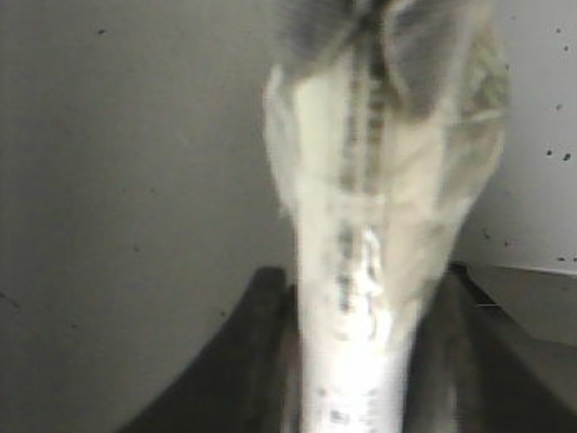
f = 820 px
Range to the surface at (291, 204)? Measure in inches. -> Its depth is about 3.8 inches.
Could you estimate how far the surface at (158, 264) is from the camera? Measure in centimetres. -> Somewhere near 101.5 centimetres.
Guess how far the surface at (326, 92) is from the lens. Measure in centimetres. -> Roughly 7.7 centimetres.
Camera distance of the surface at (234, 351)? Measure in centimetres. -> Approximately 9.7 centimetres.
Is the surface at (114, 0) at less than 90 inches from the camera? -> Yes
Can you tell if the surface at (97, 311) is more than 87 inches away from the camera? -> No
